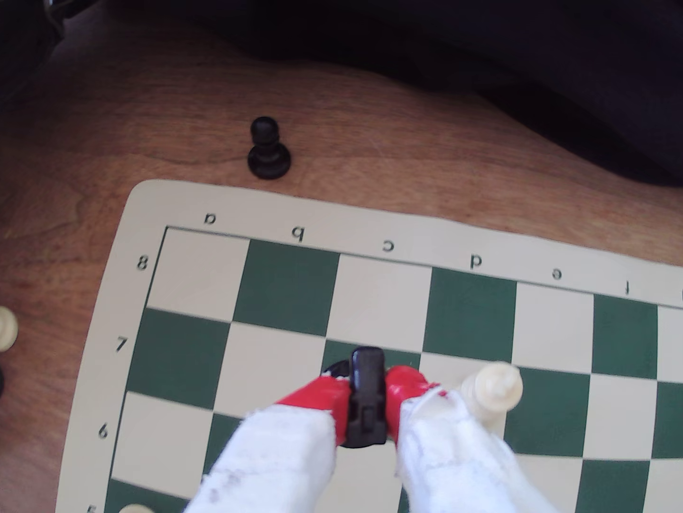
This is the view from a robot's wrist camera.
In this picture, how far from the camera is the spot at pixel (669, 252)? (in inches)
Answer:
9.7 inches
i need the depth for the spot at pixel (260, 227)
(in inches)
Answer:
9.5 inches
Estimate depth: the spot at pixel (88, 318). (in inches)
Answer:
8.9 inches
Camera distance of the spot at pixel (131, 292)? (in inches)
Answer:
9.1 inches
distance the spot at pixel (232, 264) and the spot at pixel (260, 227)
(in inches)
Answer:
0.8 inches
